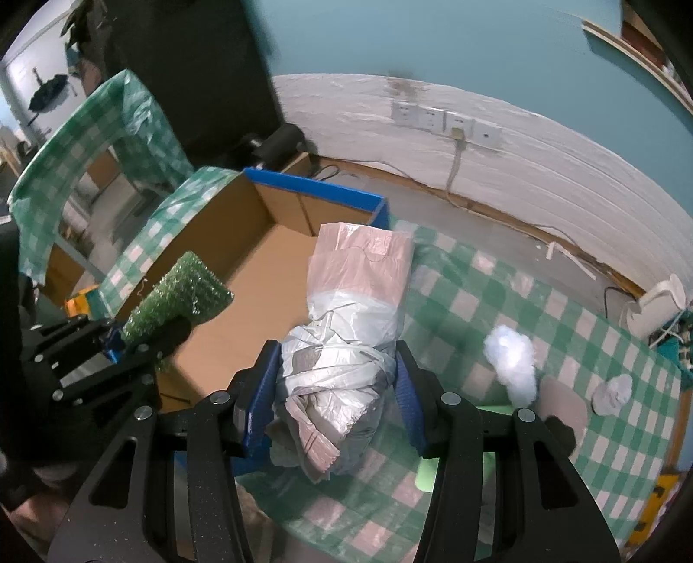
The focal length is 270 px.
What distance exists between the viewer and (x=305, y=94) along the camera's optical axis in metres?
0.818

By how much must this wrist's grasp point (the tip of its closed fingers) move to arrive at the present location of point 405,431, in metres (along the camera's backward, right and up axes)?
(-0.109, 0.071, -0.120)

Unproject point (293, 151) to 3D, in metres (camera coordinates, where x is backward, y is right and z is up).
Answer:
(-0.959, -0.163, 0.508)

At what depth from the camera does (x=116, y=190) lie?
1617 mm

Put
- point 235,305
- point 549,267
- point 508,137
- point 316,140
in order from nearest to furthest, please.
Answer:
point 235,305, point 508,137, point 549,267, point 316,140

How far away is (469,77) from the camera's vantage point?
0.480 metres

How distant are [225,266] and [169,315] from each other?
248 millimetres

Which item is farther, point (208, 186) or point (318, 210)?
point (208, 186)

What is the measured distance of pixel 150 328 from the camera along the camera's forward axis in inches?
5.57

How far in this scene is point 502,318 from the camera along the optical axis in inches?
10.94

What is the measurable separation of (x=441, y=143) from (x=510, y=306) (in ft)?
2.119

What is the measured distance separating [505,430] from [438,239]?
29.9 centimetres

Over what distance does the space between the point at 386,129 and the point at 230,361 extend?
0.833 metres

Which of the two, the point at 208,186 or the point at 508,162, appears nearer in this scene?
the point at 208,186

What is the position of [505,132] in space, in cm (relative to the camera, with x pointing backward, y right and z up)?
(-54.6, 47.1, 41.2)

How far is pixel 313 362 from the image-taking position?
0.100m

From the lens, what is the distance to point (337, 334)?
0.105 meters

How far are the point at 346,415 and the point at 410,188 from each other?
0.968m

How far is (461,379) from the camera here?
0.848 ft

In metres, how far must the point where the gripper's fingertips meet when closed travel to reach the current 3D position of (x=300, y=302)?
0.223

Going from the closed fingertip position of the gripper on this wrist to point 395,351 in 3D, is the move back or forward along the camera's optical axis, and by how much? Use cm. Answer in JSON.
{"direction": "back", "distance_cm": 2.3}

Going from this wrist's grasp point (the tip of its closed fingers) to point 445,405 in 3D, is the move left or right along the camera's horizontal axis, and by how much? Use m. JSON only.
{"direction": "right", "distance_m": 0.033}

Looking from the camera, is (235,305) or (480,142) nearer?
(235,305)

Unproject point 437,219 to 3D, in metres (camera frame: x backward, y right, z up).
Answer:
(-0.842, 0.346, 0.207)

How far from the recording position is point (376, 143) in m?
0.862

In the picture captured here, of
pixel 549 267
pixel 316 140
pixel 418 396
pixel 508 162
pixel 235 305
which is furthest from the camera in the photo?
pixel 316 140

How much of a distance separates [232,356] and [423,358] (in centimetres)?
23.6
